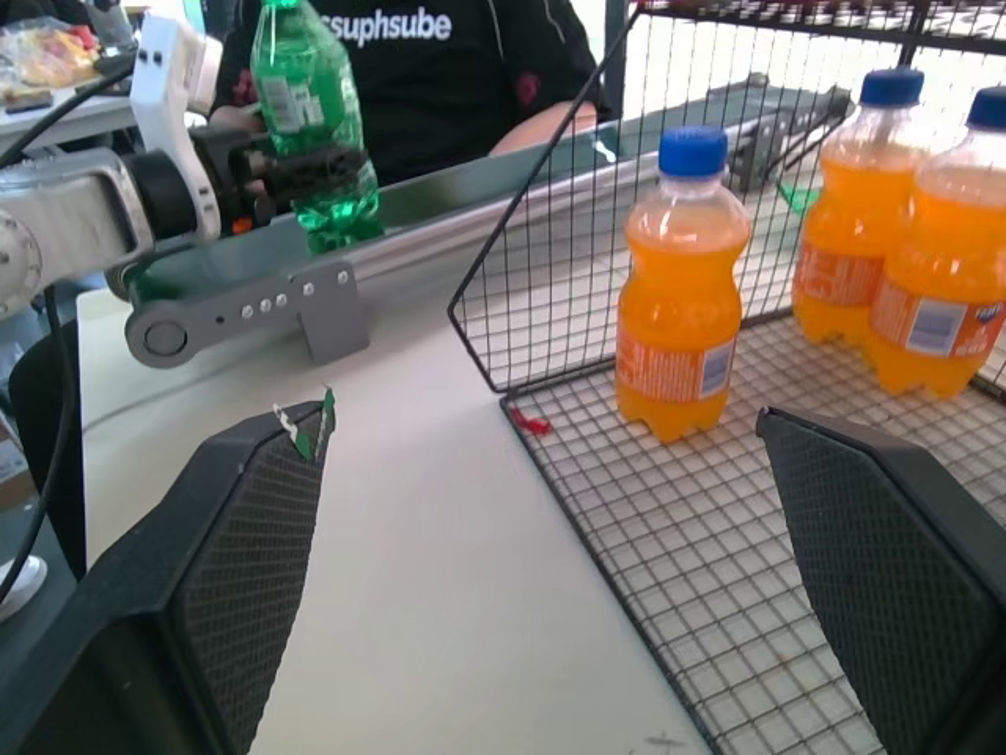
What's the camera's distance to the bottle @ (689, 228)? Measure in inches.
Along the camera's viewing axis, the bottle @ (689, 228) is 10.8 inches out.

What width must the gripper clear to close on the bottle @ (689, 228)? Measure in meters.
A grasp on the bottle @ (689, 228) requires a jaw opening of about 0.051 meters.

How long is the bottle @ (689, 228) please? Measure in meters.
Measured end to end, the bottle @ (689, 228) is approximately 0.160 meters.

